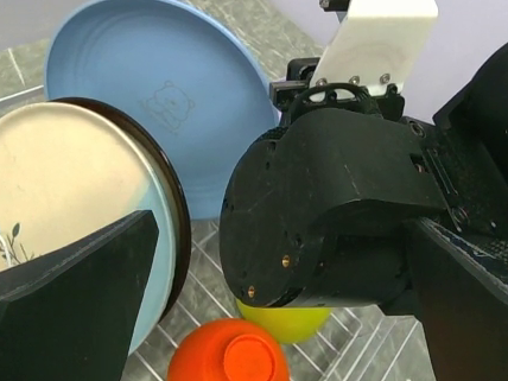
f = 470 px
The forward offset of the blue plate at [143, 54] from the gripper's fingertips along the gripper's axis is 213 millimeters.
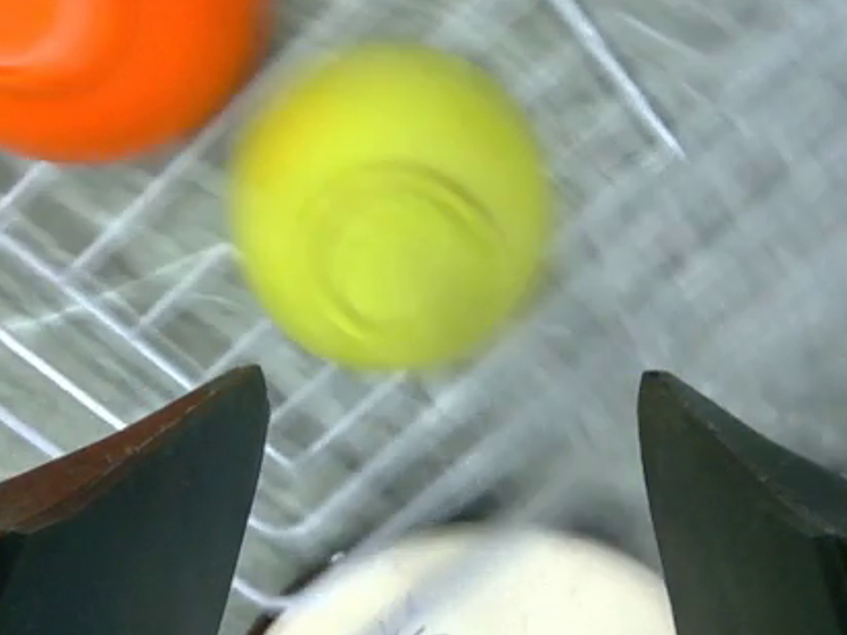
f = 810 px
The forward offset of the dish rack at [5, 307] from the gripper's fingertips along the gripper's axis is 101 millimeters.
